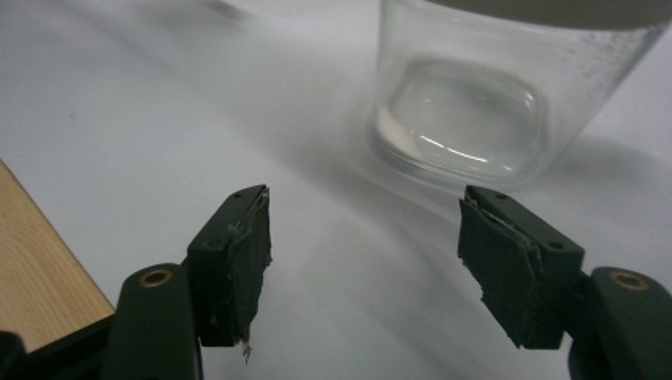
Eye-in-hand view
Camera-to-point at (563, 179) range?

Estimated at 135 mm.

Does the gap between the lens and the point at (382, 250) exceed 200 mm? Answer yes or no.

No.

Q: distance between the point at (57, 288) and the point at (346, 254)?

Close to 104 mm.

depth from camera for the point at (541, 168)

That's 138 mm.

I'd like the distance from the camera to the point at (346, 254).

It's about 125 mm away.

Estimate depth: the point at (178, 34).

198 mm from the camera.

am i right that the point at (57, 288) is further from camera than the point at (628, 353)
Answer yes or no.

Yes.

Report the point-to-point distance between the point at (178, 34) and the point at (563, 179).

About 211 mm.

